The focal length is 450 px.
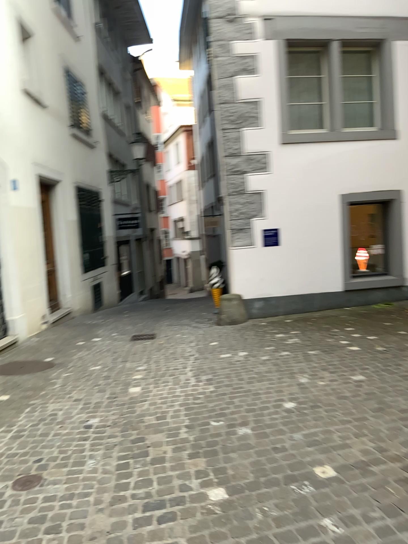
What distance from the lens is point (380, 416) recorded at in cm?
301

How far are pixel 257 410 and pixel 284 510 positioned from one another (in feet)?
4.00

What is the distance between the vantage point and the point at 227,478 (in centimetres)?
245

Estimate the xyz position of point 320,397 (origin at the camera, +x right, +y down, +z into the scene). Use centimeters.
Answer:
(89, 100, 344)

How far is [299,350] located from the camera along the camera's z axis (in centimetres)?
485

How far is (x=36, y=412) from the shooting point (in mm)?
3729

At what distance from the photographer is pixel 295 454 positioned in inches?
103

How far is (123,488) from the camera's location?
2.46 metres

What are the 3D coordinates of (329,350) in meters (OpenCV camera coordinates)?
(1.31, 0.87, 4.70)

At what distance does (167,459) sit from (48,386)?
208 centimetres

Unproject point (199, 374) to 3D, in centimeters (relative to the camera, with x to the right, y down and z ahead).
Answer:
(-3, 105, 441)

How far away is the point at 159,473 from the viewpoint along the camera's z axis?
2580mm

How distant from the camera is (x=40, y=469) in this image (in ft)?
8.99

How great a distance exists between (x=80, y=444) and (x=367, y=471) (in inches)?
71.7

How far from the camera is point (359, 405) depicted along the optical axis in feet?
10.5
